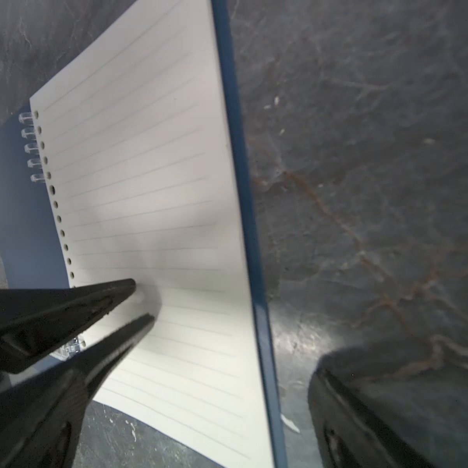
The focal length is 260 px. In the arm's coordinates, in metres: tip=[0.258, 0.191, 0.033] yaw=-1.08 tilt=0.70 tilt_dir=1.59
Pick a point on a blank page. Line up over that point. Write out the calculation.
Blank page: at (131, 112)
Where the gripper would land: (234, 348)
Error right in the picture: about -0.058 m
Error up in the picture: about 0.099 m
Picture right, in the arm's axes = (cos(yaw), sin(yaw)) = (cos(-1.08), sin(-1.08)) = (0.471, -0.882)
Picture up, in the arm's axes = (-sin(yaw), cos(yaw)) = (0.882, 0.471)
Move = error right * picture right + error up * picture up = -0.058 * (0.471, -0.882) + 0.099 * (0.882, 0.471) = (0.060, 0.098) m
New position = tip + move = (0.258, 0.191) + (0.060, 0.098) = (0.318, 0.289) m
Length of the move = sqrt(0.060^2 + 0.098^2) = 0.115 m
Lined up already (within 0.02 m)? 0.115 >= 0.02, so no
